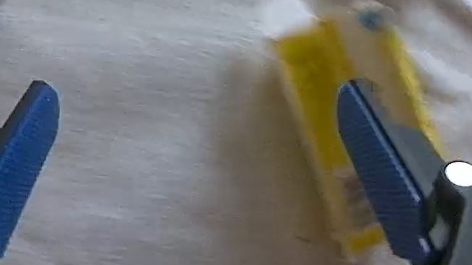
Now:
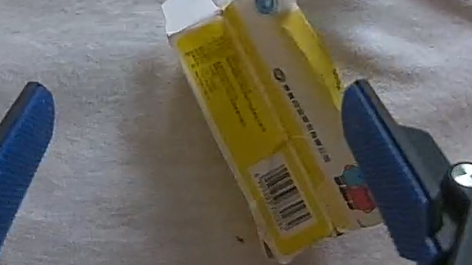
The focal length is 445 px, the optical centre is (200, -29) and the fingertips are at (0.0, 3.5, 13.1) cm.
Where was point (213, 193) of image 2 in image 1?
[289, 194]
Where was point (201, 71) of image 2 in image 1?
[299, 77]
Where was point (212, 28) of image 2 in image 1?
[313, 37]
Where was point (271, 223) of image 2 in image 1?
[347, 224]
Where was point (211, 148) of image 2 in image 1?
[294, 152]
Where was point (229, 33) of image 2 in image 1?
[327, 44]
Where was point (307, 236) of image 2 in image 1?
[370, 238]
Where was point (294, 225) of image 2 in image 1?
[364, 227]
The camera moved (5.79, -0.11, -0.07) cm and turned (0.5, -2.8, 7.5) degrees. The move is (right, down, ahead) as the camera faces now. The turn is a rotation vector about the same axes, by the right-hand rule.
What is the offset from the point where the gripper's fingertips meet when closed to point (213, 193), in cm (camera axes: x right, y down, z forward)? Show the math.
Same point in image 1: (289, 194)
Lens distortion: too large to triangulate
Estimated depth ~ 19.0 cm
Right of the camera ~ 0.6 cm
Down from the camera ~ 10.4 cm
From the fingertips = (right, down, depth) - fingertips = (0.6, 10.4, 19.0) - (0.0, 3.5, 13.1) = (0.6, 6.9, 5.9) cm
Between the fingers? no
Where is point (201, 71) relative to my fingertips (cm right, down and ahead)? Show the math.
Same point in image 1: (299, 77)
Lens distortion: small
Corrected for the turn = (299, 77) rotated by (-0.5, 2.8, -7.5) degrees = (336, 67)
Shift in x = 336 - 201 = 135 px
Pixels from centre = 336 - 200 = 136 px
Depth = (focal length * move right - pixels from centre * move ahead) / shift = (445 * 5.79 - 136 * (-0.07)) / 135 = (2576.55 - (-9.52)) / 135 = 2586.07 / 135 = 19.2 cm
Right of the camera = (x - centre x) * depth / focal length = (201 - 200) * 19.2 / 445 = 0.0 cm
Down from the camera = (y - centre y) * depth / focal length = (71 - (-29)) * 19.2 / 445 = 4.3 cm
From the fingertips = (right, down, depth) - fingertips = (0.0, 4.3, 19.2) - (0.0, 3.5, 13.1) = (0.0, 0.8, 6.1) cm
Between the fingers? no
